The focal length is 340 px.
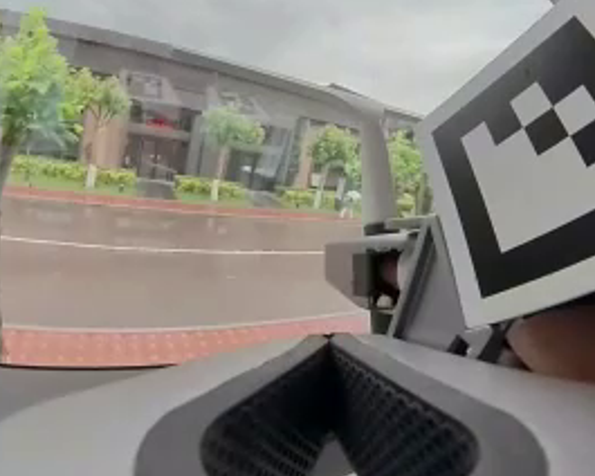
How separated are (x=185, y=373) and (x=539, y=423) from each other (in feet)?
0.27

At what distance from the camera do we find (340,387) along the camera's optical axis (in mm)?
106

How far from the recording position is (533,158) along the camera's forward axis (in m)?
0.06

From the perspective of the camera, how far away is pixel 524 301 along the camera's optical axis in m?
0.06

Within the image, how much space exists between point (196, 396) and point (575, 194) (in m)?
0.09

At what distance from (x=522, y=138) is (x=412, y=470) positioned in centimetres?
8.6

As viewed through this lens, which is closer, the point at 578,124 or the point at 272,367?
the point at 578,124

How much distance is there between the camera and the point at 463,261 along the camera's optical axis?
7.7 cm

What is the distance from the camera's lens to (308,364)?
3.98 inches

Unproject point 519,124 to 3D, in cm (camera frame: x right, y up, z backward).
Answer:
(5.1, 2.4, -6.5)

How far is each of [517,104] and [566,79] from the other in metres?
0.01

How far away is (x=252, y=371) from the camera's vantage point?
0.298ft

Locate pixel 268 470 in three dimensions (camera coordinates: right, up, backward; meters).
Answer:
(-0.008, -0.063, -0.086)

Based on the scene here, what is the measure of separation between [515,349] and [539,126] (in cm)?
7.1

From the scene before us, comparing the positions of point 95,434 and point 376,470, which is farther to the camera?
point 376,470

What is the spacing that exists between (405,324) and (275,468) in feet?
0.18

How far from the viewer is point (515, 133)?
0.07m

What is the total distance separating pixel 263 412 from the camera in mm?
83

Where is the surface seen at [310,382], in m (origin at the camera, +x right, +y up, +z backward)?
(0.004, -0.044, -0.102)

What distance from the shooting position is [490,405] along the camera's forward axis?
6.7cm
